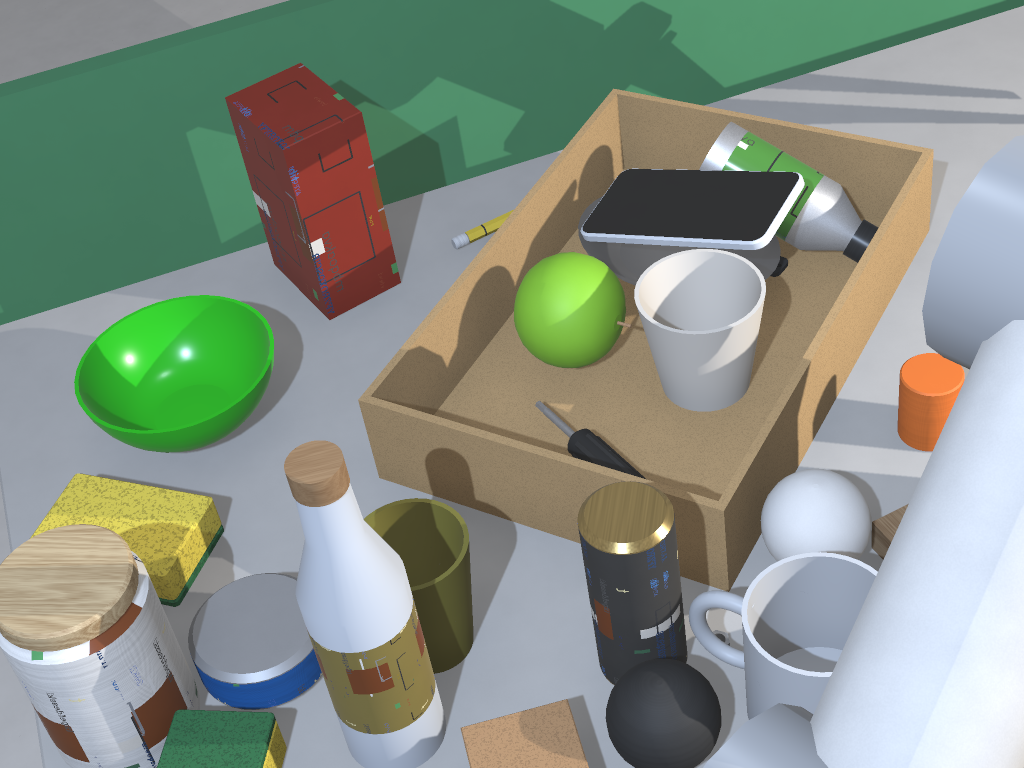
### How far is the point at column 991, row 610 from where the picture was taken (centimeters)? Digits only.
57.2

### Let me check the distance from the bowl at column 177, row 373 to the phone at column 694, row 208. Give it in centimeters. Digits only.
40.1

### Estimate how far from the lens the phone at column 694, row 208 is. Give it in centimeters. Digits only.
116.4

